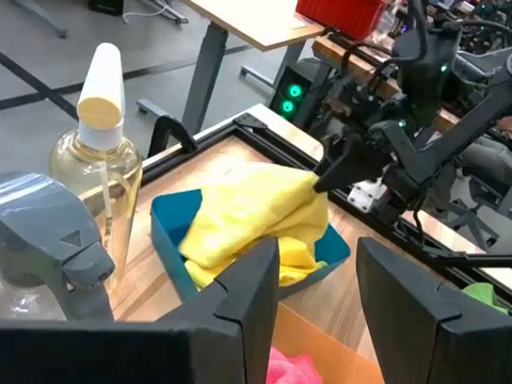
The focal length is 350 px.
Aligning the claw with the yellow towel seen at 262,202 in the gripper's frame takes 1.9 inches left and 4.3 inches down.
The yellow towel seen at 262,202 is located 13.7 inches from the end effector's fingertips.
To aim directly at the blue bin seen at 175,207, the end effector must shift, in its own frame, down.
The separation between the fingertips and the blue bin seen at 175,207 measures 15.6 inches.
